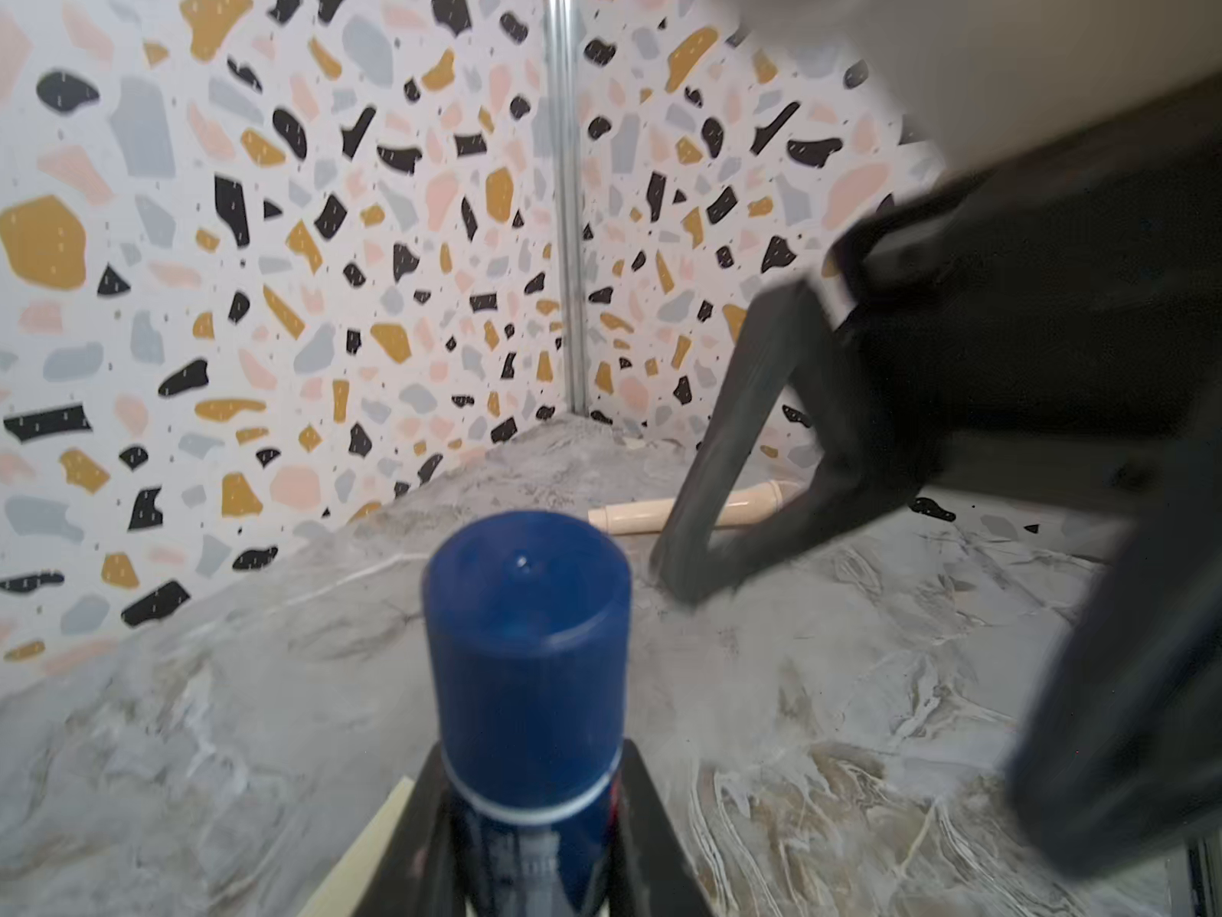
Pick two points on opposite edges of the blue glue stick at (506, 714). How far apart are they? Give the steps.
Physical size ~ 2.2 cm
Edge pixels: (439, 714), (623, 714)
Size in pixels = 623 - 439 = 184 px
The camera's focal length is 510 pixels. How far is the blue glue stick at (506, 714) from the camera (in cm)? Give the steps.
Depth = focal length * physical size / size in pixels = 510 * 2.2 / 184 = 6.1 cm
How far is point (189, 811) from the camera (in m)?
0.352
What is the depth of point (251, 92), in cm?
48.9
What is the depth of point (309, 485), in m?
0.631
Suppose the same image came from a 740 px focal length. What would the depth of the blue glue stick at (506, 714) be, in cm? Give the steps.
Depth = focal length * physical size / size in pixels = 740 * 2.2 / 184 = 8.8 cm
